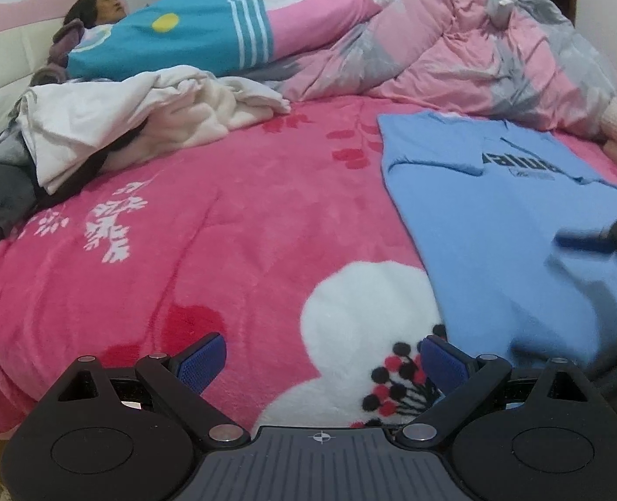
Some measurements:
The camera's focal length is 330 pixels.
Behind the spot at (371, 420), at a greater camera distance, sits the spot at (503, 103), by four hundred two millimetres.
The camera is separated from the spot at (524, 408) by fifty-nine millimetres.
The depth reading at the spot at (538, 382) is sixty-eight millimetres.
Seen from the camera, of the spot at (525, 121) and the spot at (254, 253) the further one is the spot at (525, 121).
